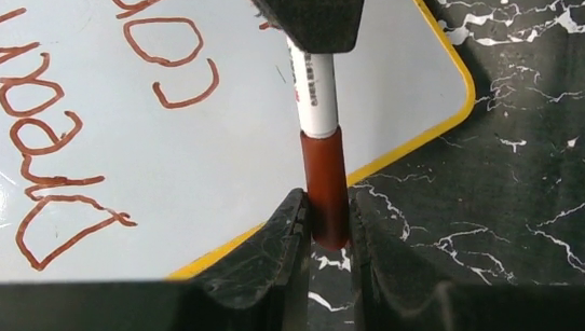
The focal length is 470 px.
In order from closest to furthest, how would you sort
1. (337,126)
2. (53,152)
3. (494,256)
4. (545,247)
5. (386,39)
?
(337,126) < (53,152) < (386,39) < (545,247) < (494,256)

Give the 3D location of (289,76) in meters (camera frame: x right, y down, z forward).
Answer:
(-0.001, -0.048, 0.250)

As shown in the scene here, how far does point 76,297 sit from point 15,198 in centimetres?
20.6

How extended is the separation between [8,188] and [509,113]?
27.7cm

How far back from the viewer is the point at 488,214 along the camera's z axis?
1.013 ft

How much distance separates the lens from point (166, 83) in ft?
0.78

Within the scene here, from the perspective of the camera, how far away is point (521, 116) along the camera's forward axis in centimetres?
28.4

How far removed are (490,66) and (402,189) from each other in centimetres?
10.9

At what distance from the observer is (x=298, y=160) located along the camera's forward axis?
24.0 cm

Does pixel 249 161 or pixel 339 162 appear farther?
pixel 249 161

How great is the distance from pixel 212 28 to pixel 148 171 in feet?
0.27

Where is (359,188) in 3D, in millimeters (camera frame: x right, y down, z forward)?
(53, 17, 363)

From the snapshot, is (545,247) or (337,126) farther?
(545,247)

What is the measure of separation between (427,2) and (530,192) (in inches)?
5.63

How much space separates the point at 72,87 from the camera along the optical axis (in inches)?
9.01

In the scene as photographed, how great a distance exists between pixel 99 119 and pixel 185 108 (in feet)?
0.13

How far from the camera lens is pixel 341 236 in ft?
0.45

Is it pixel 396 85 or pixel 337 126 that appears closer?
pixel 337 126

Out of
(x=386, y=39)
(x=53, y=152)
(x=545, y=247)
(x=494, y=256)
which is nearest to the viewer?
(x=53, y=152)

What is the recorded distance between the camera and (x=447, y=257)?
0.33 m

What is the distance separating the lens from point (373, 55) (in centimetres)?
26.3

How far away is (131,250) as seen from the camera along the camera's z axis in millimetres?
216

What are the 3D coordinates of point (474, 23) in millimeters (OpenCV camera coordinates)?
(118, -92, 289)
